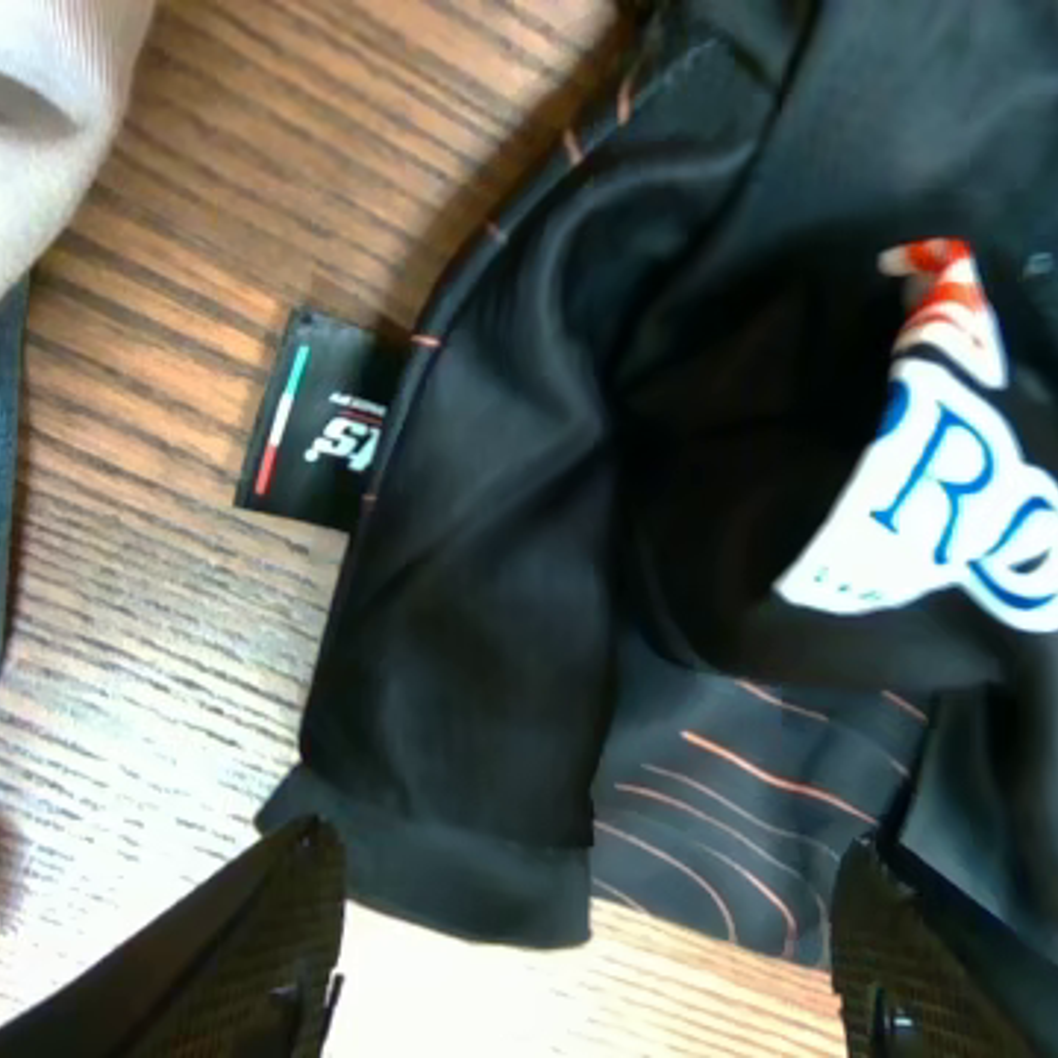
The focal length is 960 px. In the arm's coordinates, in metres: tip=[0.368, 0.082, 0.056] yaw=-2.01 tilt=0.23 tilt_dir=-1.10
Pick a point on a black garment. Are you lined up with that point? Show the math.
Black garment: at (689, 421)
Where the gripper would land: (553, 708)
Gap right in the picture ~ 0.021 m
Gap up in the picture ~ 0.037 m
Picture right, in the arm's axes = (cos(yaw), sin(yaw)) = (cos(-2.01), sin(-2.01)) = (-0.425, -0.905)
Picture up, in the arm's axes = (-sin(yaw), cos(yaw)) = (0.905, -0.425)
Move = gap right * picture right + gap up * picture up = 0.021 * (-0.425, -0.905) + 0.037 * (0.905, -0.425) = (0.025, -0.035) m
Goal = tip + move = (0.368, 0.082) + (0.025, -0.035) = (0.393, 0.047) m
Distance to move = sqrt(0.025**2 + (-0.035)**2) = 0.043 m
Lined up (within 0.02 m)? 0.043 >= 0.02, so no
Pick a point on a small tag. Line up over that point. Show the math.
Small tag: at (315, 439)
Where the gripper would land: (553, 708)
Gap right in the picture ~ -0.032 m
Gap up in the picture ~ 0.033 m
Picture right, in the arm's axes = (cos(yaw), sin(yaw)) = (cos(-2.01), sin(-2.01)) = (-0.425, -0.905)
Picture up, in the arm's axes = (-sin(yaw), cos(yaw)) = (0.905, -0.425)
Move = gap right * picture right + gap up * picture up = -0.032 * (-0.425, -0.905) + 0.033 * (0.905, -0.425) = (0.043, 0.015) m
Goal = tip + move = (0.368, 0.082) + (0.043, 0.015) = (0.411, 0.097) m
Distance to move = sqrt(0.043**2 + 0.015**2) = 0.046 m
Already lined up (within 0.02 m)? 0.046 >= 0.02, so no
